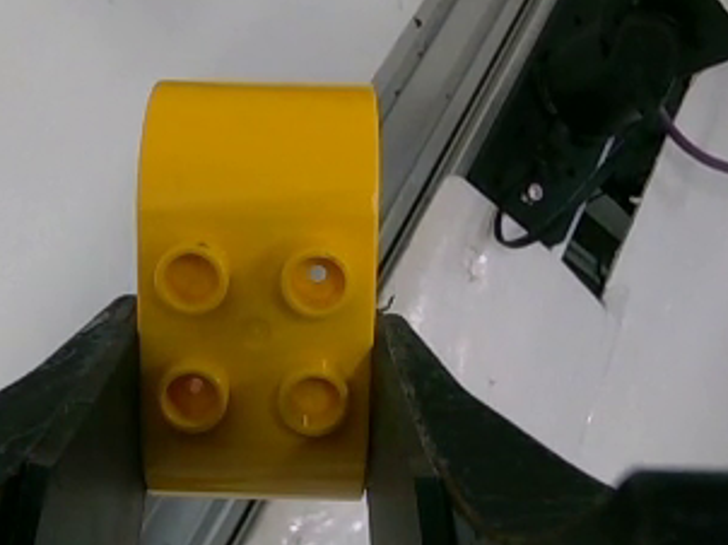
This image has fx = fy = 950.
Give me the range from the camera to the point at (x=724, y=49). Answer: The point at (x=724, y=49) sits about 48.0 cm away.
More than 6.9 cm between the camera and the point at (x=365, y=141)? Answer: yes
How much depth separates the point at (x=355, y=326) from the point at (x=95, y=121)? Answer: It's 31.7 cm deeper.
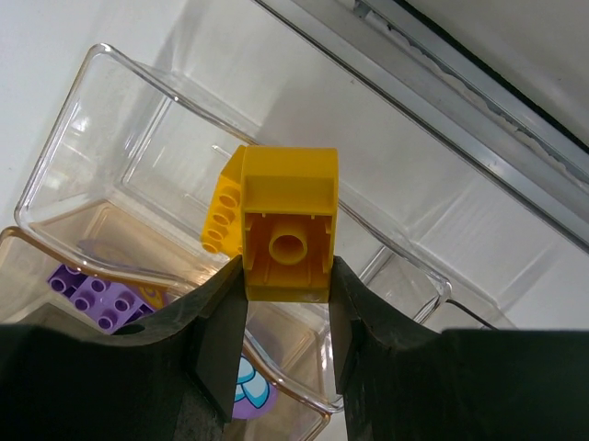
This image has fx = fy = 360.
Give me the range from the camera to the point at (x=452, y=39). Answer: The point at (x=452, y=39) sits about 21.9 cm away.
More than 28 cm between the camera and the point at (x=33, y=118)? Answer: no
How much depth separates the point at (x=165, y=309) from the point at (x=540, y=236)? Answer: It's 11.3 cm deeper.
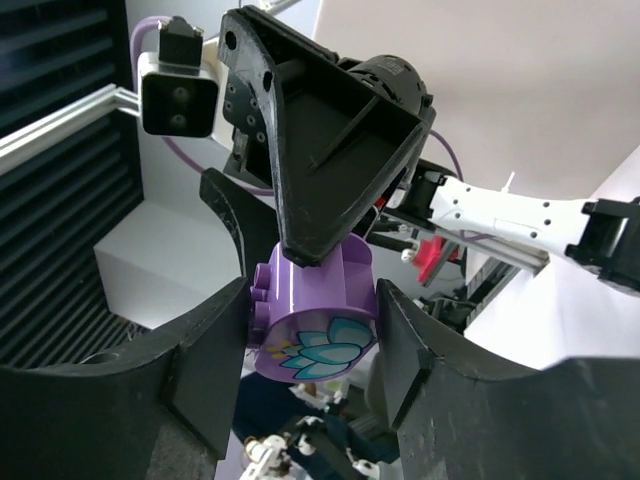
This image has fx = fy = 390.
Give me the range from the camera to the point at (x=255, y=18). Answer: The point at (x=255, y=18) sits about 16.4 cm away.
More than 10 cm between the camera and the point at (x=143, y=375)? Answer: no
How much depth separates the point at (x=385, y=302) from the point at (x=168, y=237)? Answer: It's 377.4 cm deeper.
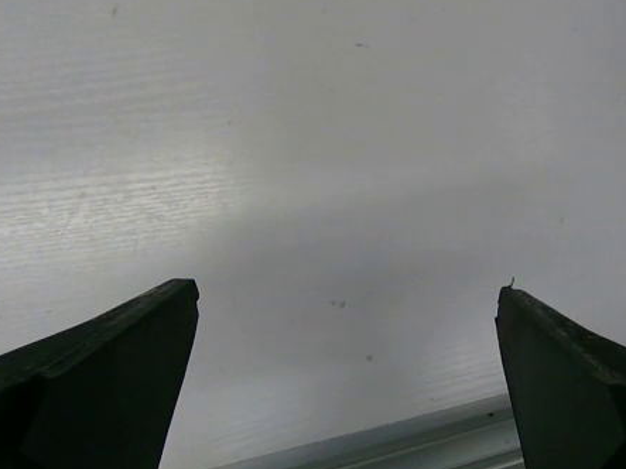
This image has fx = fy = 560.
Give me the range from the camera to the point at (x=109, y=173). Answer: The point at (x=109, y=173) sits about 32.2 cm away.
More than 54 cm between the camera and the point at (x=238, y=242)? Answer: no
